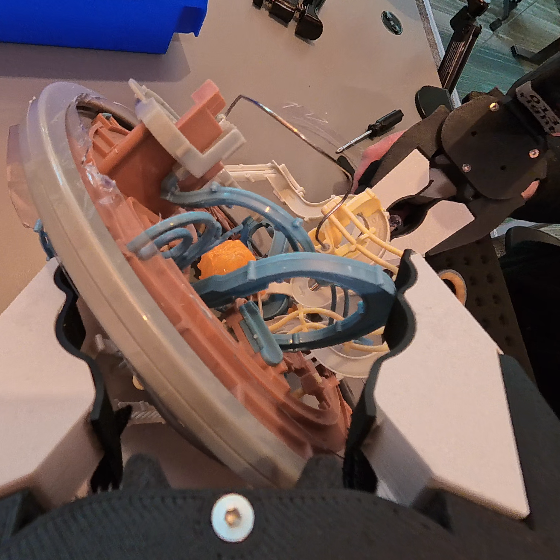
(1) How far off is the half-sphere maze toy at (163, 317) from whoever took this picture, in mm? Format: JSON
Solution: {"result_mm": 80}
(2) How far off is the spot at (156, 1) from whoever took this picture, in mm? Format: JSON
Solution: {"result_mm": 227}
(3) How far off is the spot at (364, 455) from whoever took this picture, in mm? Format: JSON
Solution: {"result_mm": 77}
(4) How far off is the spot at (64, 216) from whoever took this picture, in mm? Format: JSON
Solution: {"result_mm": 79}
